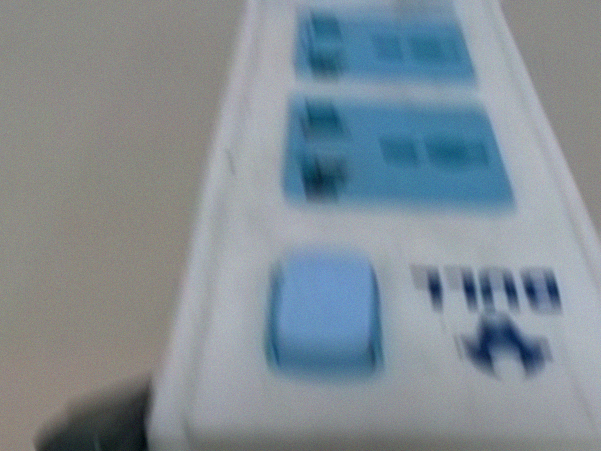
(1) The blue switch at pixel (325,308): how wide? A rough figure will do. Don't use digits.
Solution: one centimetre
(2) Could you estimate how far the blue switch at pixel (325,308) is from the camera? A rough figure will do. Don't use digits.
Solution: nine centimetres
